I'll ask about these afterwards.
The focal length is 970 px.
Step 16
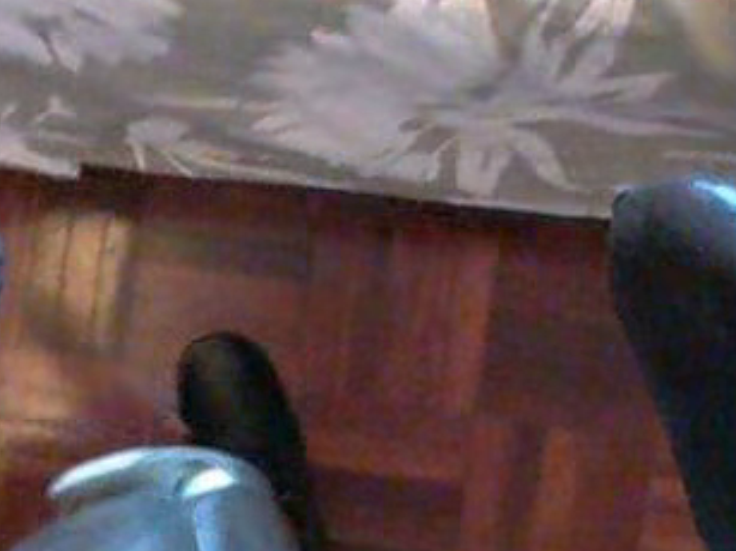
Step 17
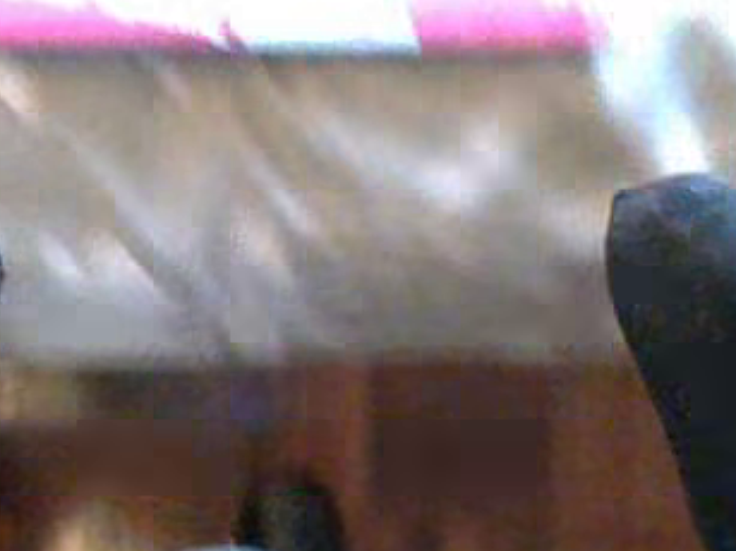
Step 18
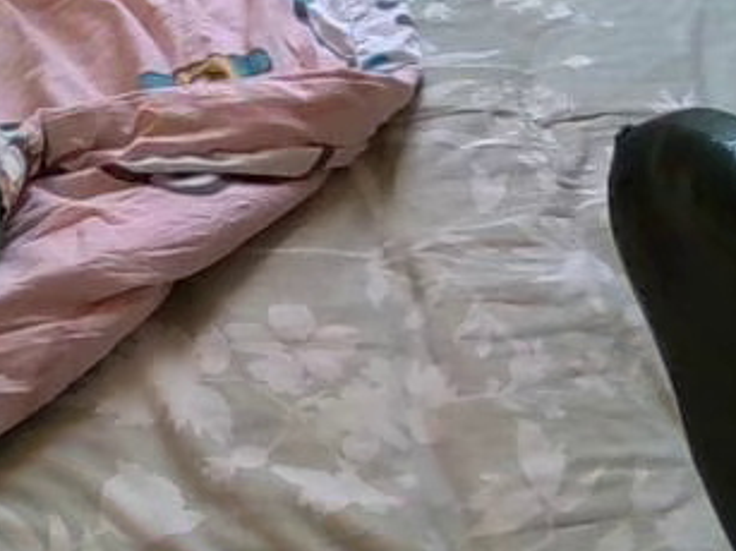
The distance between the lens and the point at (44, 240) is 15 inches.
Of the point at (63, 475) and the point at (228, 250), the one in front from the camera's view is the point at (63, 475).
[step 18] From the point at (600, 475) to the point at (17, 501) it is 9 inches.
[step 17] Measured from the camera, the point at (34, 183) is 8 inches away.
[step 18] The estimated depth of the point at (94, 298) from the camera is 15 inches.
